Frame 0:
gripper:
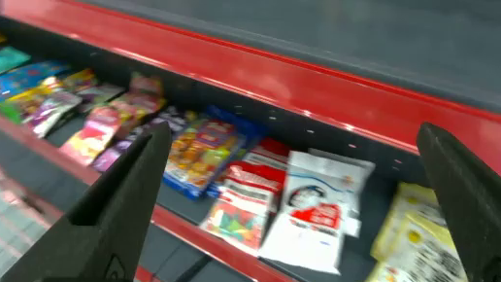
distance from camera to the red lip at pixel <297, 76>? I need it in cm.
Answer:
24.8 centimeters
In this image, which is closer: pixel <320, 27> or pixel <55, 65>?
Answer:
Pixel <320, 27>
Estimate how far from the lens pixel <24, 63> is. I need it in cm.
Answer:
111.6 centimeters
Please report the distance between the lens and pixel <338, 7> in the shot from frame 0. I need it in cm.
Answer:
33.0 centimeters
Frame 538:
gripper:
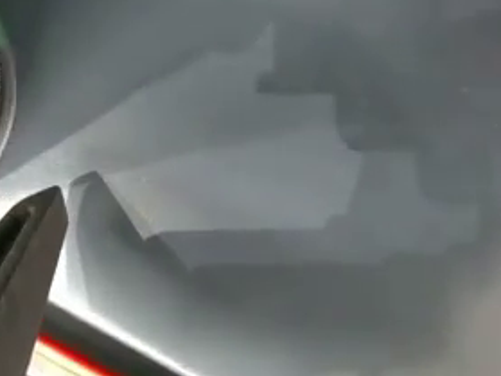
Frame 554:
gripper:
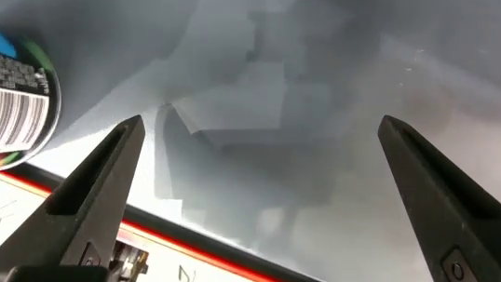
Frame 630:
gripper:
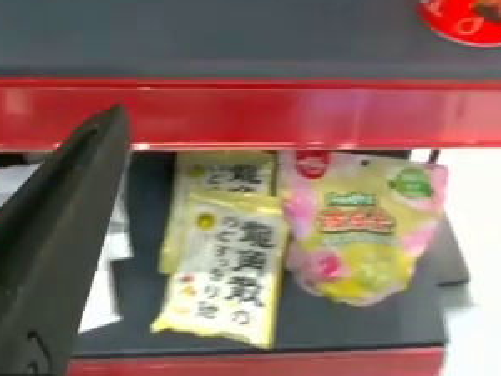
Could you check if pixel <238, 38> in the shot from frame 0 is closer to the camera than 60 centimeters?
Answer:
Yes
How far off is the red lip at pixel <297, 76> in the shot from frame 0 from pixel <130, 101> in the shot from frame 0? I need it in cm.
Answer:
74.1 centimeters
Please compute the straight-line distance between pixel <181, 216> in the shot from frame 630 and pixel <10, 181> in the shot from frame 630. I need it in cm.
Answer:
20.6 centimeters
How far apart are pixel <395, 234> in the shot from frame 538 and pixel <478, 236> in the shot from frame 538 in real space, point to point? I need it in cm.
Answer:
2.3 centimeters
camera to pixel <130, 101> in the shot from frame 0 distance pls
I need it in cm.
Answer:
89.3 centimeters
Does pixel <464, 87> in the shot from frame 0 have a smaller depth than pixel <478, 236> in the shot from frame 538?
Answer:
No
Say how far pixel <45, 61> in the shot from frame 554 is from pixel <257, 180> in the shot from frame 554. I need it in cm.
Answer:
11.5 centimeters
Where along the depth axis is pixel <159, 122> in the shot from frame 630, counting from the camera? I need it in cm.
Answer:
29.7 centimeters
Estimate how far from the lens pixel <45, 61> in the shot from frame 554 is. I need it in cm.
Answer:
13.6 centimeters
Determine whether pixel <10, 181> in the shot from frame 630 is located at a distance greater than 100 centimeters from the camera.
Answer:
No
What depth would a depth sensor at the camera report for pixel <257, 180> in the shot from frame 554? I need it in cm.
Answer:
15.8 centimeters
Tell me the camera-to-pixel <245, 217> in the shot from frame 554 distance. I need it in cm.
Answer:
15.7 centimeters
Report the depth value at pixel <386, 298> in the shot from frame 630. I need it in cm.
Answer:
66.6 centimeters
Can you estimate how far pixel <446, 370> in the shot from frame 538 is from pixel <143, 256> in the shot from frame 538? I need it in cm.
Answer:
8.4 centimeters
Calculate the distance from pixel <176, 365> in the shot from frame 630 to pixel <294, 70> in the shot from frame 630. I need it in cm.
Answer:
44.5 centimeters
